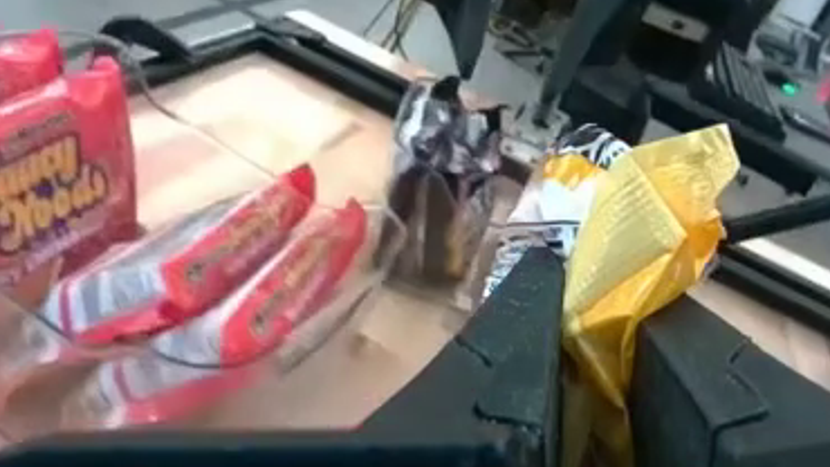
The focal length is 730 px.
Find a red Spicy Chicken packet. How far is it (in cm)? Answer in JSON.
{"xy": [155, 385], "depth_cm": 29.8}
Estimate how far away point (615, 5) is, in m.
0.306
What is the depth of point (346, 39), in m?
0.911
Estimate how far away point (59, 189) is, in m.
0.364
